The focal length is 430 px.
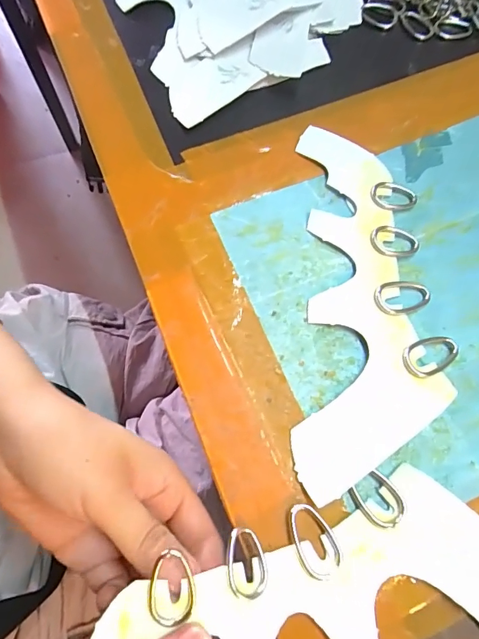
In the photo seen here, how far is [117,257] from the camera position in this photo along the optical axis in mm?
1203

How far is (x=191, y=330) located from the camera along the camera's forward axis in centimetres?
24.1

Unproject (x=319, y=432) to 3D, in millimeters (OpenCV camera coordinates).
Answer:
(41, 58, 220)

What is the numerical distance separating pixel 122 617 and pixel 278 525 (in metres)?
0.08

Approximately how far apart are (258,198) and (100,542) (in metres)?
0.21

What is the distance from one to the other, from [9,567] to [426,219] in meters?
0.37

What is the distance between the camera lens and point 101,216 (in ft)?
3.81

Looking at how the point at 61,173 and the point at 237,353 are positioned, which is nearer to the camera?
the point at 237,353

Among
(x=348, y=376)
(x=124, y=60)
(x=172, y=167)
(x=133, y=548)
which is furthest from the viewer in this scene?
(x=124, y=60)

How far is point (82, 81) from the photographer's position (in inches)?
11.83

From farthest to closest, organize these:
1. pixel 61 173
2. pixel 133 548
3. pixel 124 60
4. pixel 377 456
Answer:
pixel 61 173 > pixel 124 60 > pixel 377 456 > pixel 133 548

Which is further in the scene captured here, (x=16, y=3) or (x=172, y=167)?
(x=16, y=3)

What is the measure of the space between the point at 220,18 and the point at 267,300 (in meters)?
0.21

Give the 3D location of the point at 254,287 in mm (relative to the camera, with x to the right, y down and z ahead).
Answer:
(9, -19, 251)

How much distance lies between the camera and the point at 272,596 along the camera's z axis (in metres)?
0.19

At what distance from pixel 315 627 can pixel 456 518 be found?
0.08m

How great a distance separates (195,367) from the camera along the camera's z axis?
9.16 inches

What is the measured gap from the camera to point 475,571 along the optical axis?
197mm

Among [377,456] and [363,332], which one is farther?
[363,332]

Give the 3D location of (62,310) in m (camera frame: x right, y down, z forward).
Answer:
(-0.172, -0.009, 0.413)

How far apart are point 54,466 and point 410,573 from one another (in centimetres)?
17.0

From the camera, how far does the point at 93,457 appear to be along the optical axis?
0.19m

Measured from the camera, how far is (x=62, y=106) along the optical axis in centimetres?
101.3
